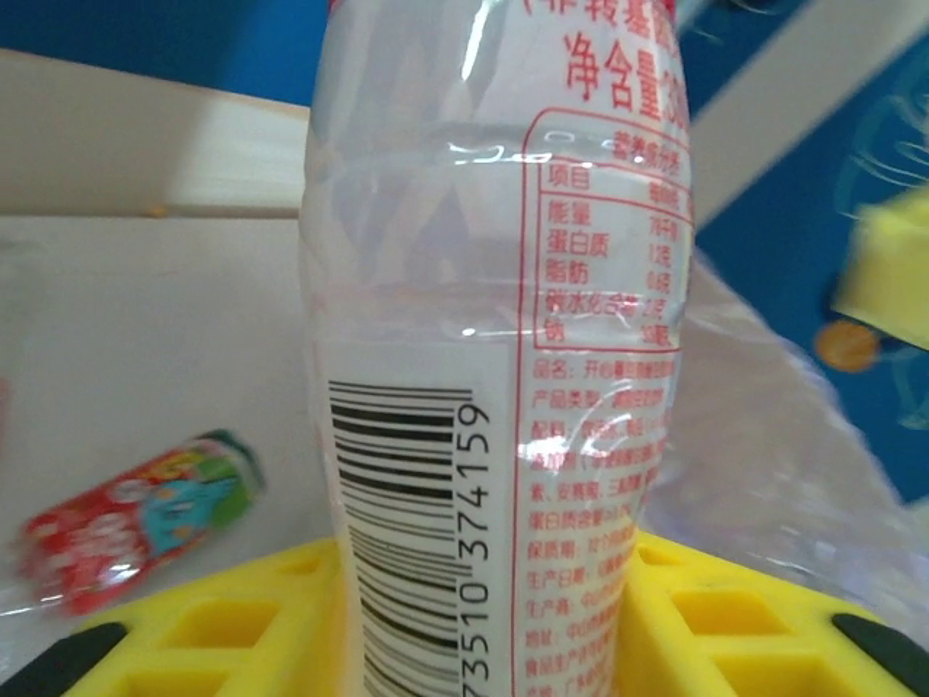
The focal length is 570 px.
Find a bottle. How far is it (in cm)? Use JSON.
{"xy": [494, 365], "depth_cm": 5.3}
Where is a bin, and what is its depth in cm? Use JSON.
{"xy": [218, 349], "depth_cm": 48.3}
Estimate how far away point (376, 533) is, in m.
0.061
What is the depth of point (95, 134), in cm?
45.3
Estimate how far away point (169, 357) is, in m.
0.450
